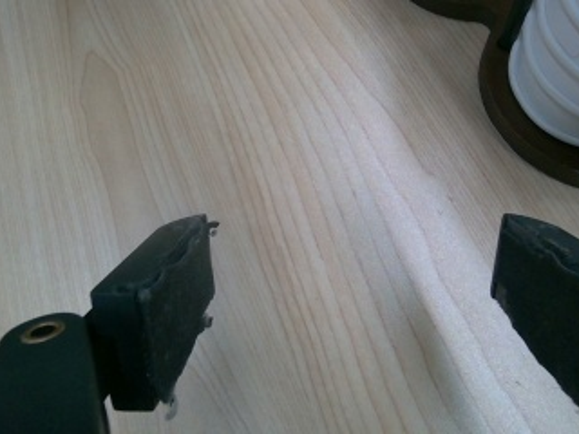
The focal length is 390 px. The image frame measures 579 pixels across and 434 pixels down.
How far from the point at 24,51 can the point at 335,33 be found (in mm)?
176

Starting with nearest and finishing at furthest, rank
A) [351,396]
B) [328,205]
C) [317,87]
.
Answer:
[351,396] < [328,205] < [317,87]

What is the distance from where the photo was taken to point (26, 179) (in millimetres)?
203

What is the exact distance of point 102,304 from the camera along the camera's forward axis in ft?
0.22

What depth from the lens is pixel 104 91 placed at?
0.21 m

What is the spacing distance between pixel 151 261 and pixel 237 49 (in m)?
0.16

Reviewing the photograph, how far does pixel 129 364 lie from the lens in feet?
0.23

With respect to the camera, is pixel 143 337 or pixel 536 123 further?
pixel 536 123

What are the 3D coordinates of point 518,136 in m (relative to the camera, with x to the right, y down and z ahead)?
(0.095, -0.033, 0.155)

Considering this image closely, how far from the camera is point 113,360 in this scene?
6.9 centimetres

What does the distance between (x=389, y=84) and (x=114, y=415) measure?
0.18m

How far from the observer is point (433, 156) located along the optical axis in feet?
0.55

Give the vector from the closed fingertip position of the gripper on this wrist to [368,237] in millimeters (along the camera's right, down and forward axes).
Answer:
(15, 2, 51)

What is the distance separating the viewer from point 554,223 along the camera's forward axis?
0.15 m

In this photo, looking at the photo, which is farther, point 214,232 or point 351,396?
point 214,232

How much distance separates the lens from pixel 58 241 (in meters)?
0.19

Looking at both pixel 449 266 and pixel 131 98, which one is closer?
pixel 449 266

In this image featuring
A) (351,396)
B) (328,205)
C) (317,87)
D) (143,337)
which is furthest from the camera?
(317,87)

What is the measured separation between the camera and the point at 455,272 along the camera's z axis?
5.97 inches

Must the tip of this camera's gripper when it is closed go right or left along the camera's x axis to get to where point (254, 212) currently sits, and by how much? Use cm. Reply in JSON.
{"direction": "left", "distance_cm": 3.3}

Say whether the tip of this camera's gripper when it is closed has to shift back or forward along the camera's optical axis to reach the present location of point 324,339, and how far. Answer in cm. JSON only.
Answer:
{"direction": "forward", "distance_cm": 4.2}

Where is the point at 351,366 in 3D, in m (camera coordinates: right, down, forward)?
(0.024, 0.057, 0.148)

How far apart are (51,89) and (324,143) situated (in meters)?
0.15

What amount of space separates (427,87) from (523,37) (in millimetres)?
44

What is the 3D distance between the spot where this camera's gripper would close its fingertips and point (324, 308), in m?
0.06

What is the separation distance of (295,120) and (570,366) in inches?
5.83

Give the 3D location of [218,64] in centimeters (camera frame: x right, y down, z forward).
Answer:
(-3.6, -7.9, 20.6)
